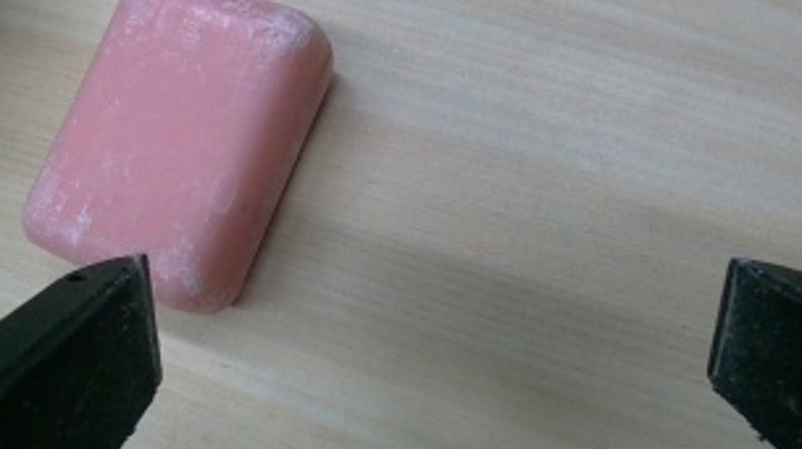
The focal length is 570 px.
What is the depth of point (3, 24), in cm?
18.1
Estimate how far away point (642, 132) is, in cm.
14.3
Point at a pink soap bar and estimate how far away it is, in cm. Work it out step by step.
Position in the image: (161, 179)
Edge pixels: (82, 90), (286, 181)
Size in pixels = sqrt((286 - 82)**2 + (181 - 90)**2) = 223 px
True size ~ 5.4 cm
Depth = focal length * true size / size in pixels = 570 * 5.4 / 223 = 13.8 cm
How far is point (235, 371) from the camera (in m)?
0.152
